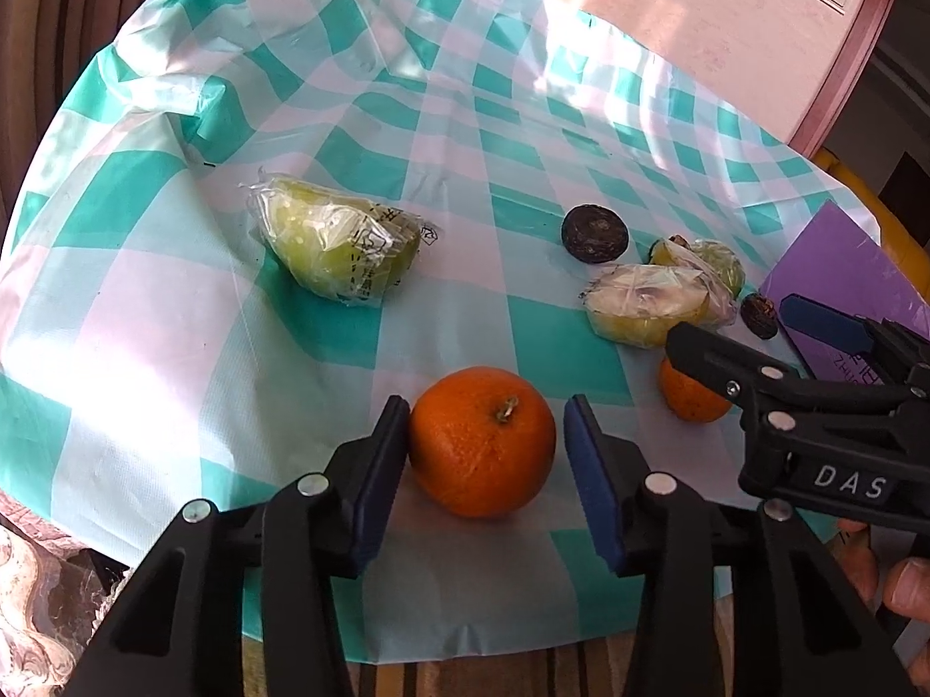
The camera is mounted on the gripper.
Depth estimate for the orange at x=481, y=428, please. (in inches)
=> about 3.9 in
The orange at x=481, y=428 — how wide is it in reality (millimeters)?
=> about 39 mm
